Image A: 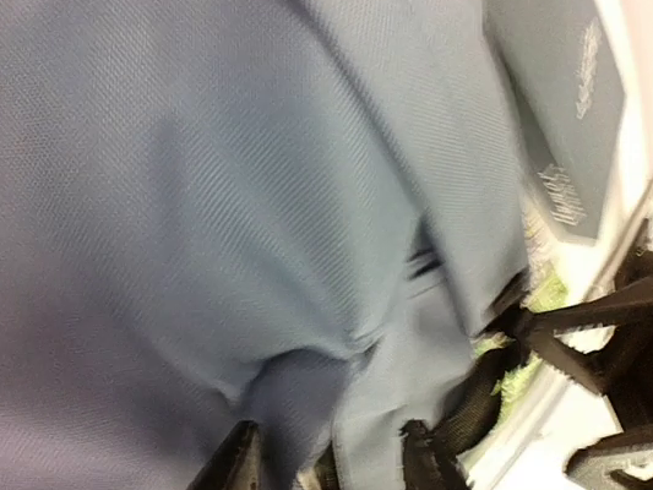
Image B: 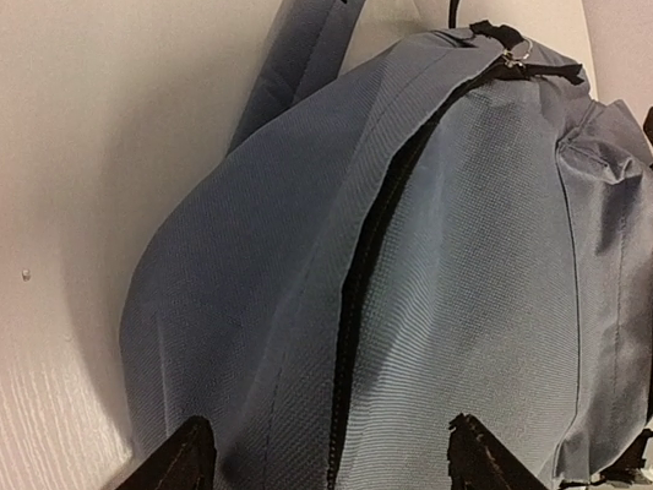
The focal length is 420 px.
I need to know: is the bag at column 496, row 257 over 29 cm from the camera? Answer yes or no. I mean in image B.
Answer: no
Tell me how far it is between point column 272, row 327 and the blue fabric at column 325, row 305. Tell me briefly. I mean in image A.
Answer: I get 2 cm.
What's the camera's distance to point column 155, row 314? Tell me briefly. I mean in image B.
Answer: 12 cm or so.
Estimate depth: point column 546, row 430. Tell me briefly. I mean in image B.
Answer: Maybe 18 cm.
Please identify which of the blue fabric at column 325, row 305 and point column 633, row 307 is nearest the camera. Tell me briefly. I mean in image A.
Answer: That would be the blue fabric at column 325, row 305.
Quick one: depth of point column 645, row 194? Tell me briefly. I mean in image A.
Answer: Approximately 52 cm.
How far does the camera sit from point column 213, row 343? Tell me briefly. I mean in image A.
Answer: That's 12 cm.
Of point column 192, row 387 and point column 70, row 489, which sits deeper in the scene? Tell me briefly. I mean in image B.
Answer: Point column 70, row 489, it's more distant.
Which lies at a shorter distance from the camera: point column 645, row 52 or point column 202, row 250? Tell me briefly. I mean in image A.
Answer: Point column 202, row 250, by the look of it.
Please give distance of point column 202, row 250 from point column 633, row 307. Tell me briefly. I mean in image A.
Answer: They're about 18 cm apart.
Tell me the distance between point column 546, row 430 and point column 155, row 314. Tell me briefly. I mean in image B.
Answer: Best guess: 19 cm.
